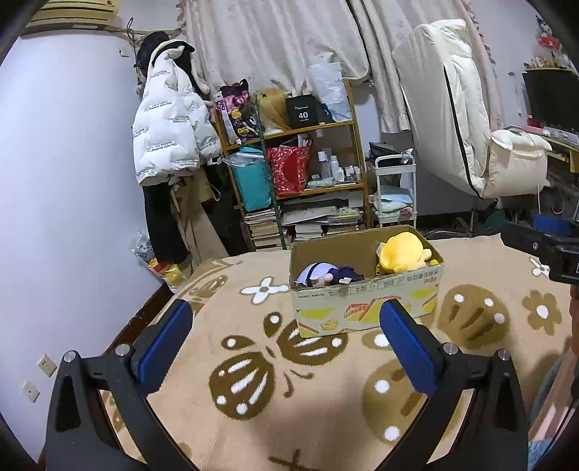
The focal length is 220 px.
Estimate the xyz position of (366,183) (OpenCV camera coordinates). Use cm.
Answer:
(41.8, -27.5, 109.0)

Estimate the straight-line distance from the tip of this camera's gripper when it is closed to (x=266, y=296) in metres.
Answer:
0.348

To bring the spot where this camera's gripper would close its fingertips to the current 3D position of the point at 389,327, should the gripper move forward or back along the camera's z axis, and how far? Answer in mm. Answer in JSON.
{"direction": "back", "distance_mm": 36}

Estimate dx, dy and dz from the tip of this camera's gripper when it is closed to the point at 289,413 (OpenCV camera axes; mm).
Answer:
(4, 204, 102)

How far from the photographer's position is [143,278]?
1.100m

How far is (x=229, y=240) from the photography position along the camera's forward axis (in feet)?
4.397

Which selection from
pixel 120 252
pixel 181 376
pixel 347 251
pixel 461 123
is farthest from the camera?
pixel 120 252

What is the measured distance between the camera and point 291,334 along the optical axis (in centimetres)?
36.2

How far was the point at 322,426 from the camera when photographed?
0.677 feet

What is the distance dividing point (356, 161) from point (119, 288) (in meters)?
1.512

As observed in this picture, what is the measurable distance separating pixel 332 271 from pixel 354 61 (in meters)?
1.200

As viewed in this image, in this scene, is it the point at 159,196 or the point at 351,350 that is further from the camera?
the point at 159,196

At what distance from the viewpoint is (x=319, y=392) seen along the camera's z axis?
25.5 cm

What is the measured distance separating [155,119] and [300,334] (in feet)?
3.180

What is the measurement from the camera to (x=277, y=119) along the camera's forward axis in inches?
40.41

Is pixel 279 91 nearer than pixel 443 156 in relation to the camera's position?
No

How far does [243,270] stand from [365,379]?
0.421m

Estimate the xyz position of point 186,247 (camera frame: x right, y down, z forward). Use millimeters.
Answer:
(-555, 60, 1149)

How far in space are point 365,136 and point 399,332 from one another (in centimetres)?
133.6

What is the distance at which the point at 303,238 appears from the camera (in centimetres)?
125.9

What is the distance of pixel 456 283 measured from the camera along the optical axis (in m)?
0.354

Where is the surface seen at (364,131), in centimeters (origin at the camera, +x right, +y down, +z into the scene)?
(46.4, -62.2, 116.8)

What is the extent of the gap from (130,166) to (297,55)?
1149mm

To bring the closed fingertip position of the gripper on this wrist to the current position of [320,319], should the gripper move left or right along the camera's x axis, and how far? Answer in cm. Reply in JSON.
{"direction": "right", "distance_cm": 5.1}

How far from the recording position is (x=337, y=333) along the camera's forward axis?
1.110 feet

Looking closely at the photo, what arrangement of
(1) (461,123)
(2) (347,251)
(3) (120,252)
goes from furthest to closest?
(3) (120,252)
(1) (461,123)
(2) (347,251)

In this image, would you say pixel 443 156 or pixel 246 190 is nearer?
pixel 443 156
